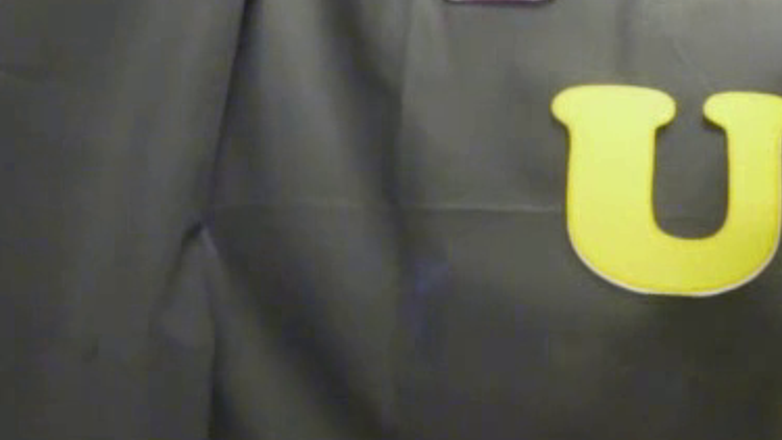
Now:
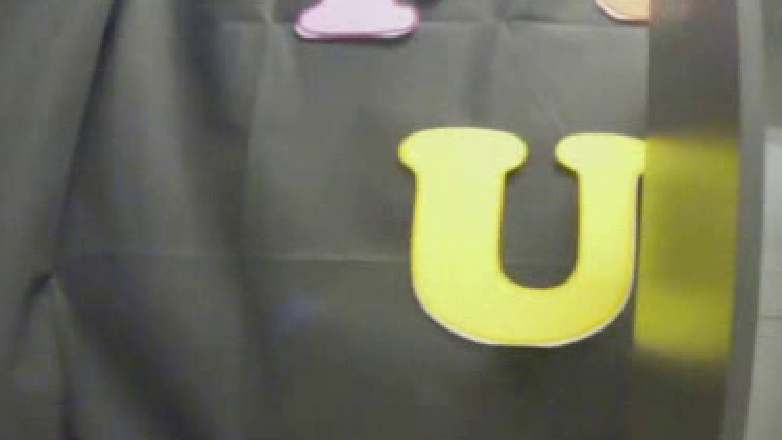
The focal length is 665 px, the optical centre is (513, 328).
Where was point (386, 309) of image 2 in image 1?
[542, 258]
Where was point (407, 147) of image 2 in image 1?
[560, 103]
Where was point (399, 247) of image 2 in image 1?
[554, 198]
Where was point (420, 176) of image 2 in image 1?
[573, 130]
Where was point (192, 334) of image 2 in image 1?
[348, 284]
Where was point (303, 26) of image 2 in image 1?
out of view
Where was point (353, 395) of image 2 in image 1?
[509, 343]
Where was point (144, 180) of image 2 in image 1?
[296, 136]
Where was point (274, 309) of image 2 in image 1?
[430, 260]
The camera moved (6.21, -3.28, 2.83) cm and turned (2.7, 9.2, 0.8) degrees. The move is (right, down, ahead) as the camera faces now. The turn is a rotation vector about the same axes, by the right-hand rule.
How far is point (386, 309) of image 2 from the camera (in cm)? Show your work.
Same point in image 1: (542, 258)
Lens distortion: too large to triangulate
Depth by eye ≈ 84.2 cm
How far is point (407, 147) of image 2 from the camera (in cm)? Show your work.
Same point in image 1: (560, 103)
Lens distortion: too large to triangulate
Depth by eye ≈ 84.0 cm
